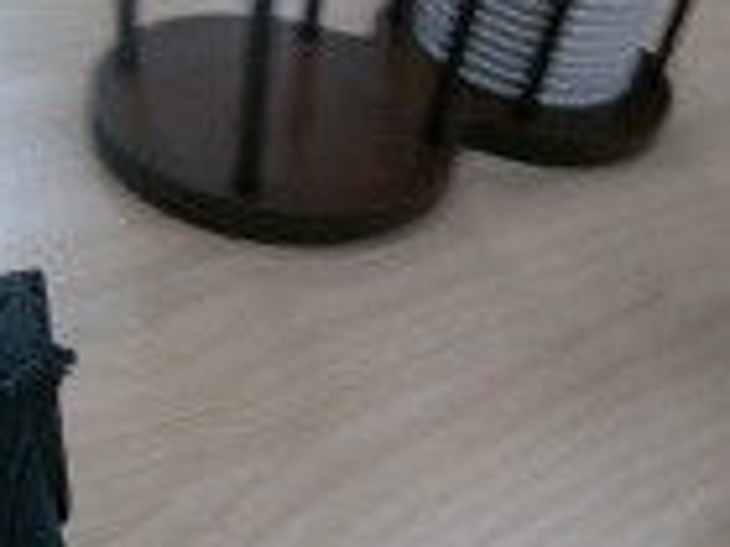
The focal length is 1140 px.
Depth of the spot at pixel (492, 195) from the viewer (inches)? ~13.3 in
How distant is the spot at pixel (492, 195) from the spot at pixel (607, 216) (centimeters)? ~3.6 cm
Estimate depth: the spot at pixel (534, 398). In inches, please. ~10.7 in
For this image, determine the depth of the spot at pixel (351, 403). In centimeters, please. ~26.0 cm
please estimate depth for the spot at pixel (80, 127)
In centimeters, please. ~32.8 cm
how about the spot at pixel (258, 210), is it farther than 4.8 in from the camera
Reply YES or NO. YES
